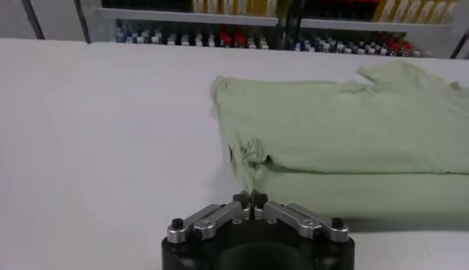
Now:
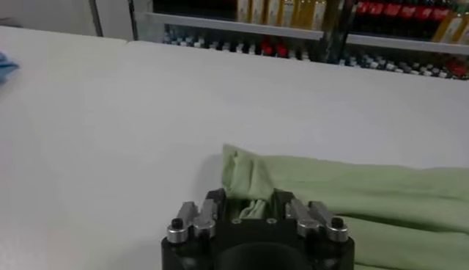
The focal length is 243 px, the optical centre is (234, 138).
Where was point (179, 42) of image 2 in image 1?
[135, 37]
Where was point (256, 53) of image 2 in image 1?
[215, 43]
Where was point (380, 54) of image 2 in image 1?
[330, 35]
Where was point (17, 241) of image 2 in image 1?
[43, 253]
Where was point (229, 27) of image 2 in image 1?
[185, 19]
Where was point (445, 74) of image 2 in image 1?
[386, 50]
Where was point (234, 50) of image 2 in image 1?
[194, 42]
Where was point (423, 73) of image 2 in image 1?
[367, 50]
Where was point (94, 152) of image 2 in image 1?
[91, 161]
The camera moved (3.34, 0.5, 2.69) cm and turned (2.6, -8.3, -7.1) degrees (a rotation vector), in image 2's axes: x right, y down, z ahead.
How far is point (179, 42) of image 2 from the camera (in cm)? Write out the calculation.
In image 1: (135, 37)
Lens distortion: small
Without the rotation = (135, 37) rotated by (-2.6, 8.3, 7.1) degrees = (187, 45)
Disparity in x = 187 - 179 = 8 px, too small to triangulate
Depth ≈ 132.7 cm
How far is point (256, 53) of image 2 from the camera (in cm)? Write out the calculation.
In image 1: (215, 43)
Lens distortion: small
Without the rotation = (215, 43) rotated by (-2.6, 8.3, 7.1) degrees = (261, 56)
Disparity in x = 261 - 256 = 5 px, too small to triangulate
Depth ≈ 131.0 cm
